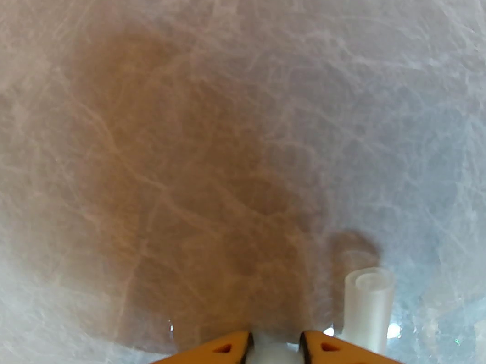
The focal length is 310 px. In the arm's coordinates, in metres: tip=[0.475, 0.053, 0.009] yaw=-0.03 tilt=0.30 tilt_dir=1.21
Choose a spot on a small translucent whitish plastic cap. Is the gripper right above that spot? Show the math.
Small translucent whitish plastic cap: at (368, 287)
Going straight down, the gripper lands at: (252, 327)
Gap right in the picture ≈ 0.035 m
Gap up in the picture ≈ 0.015 m
Picture right, in the arm's axes = (cos(yaw), sin(yaw)) = (cos(-0.03), sin(-0.03)) = (1.000, -0.030)
Picture up, in the arm's axes = (-sin(yaw), cos(yaw)) = (0.030, 1.000)
Move = gap right × picture right + gap up × picture up = 0.035 × (1.000, -0.030) + 0.015 × (0.030, 1.000) = (0.035, 0.014) m
Target = tip + move = (0.475, 0.053) + (0.035, 0.014) = (0.510, 0.067) m
Distance to move = √(0.035² + 0.014²) = 0.038 m
Lined up (within 0.02 m)? 0.038 ≥ 0.02, so no
